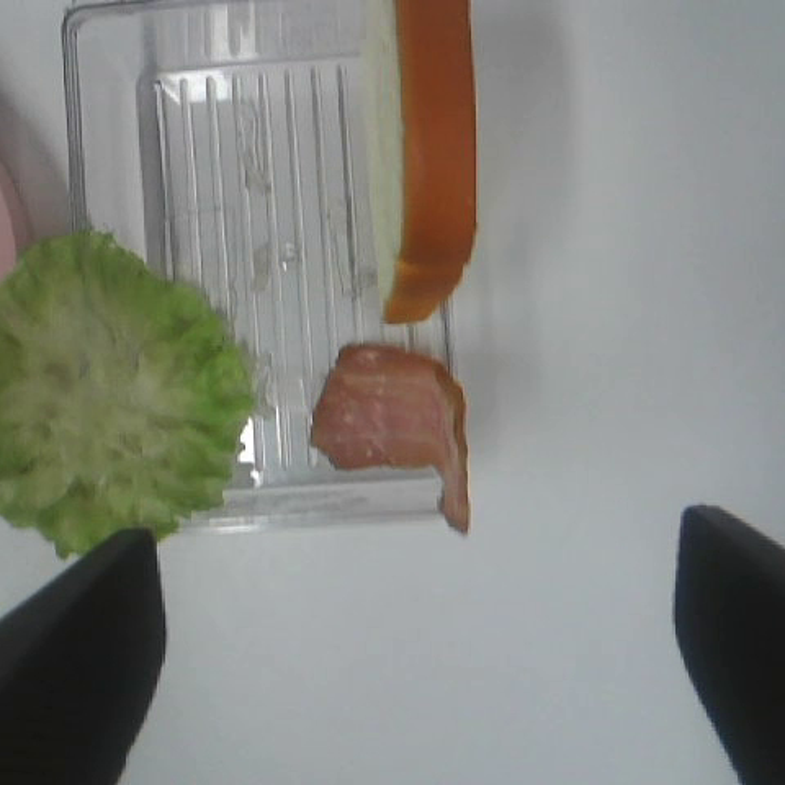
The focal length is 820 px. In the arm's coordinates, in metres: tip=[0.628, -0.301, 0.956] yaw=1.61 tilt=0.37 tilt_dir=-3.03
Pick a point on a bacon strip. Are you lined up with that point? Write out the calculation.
Bacon strip: at (390, 409)
Spot straight below the gripper: (408, 450)
Offset right in the picture ≈ -0.007 m
Offset up in the picture ≈ 0.015 m
Picture right, in the arm's axes = (cos(yaw), sin(yaw)) = (cos(1.61), sin(1.61)) = (-0.039, 0.999)
Picture up, in the arm's axes = (-sin(yaw), cos(yaw)) = (-0.999, -0.039)
Move = offset right × picture right + offset up × picture up = -0.007 × (-0.039, 0.999) + 0.015 × (-0.999, -0.039) = (-0.015, -0.008) m
Goal = tip + move = (0.628, -0.301) + (-0.015, -0.008) = (0.613, -0.309) m
Length of the move = √((-0.015)² + (-0.008)²) = 0.017 m
Lined up (within 0.02 m)? 0.017 < 0.02, so yes
